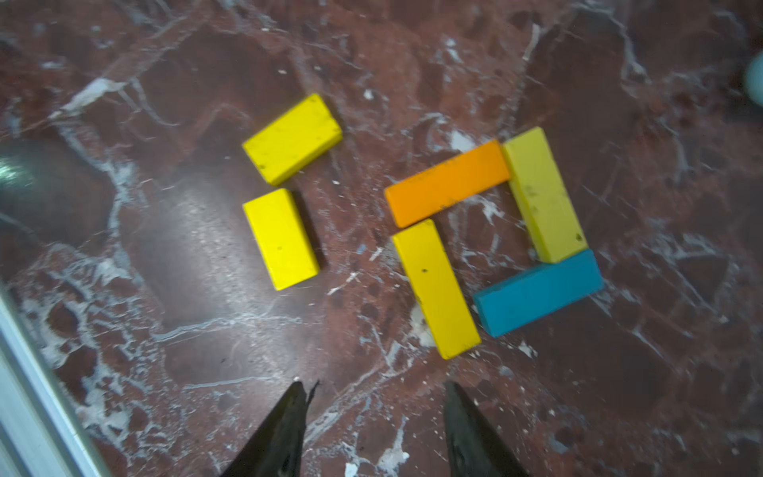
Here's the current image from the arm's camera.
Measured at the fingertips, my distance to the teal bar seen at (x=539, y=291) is 15.7 cm.
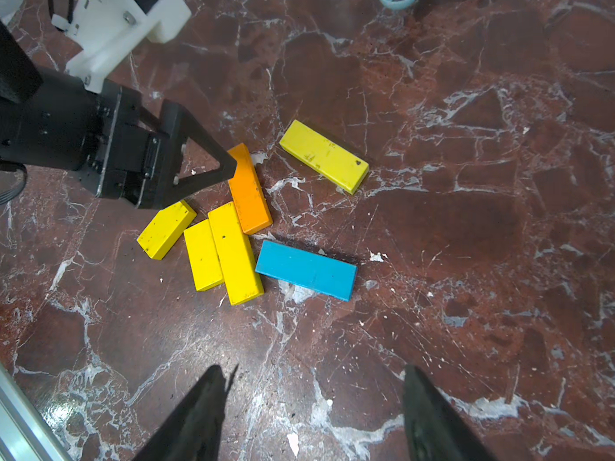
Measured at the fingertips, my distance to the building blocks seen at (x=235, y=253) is 20.5 cm.
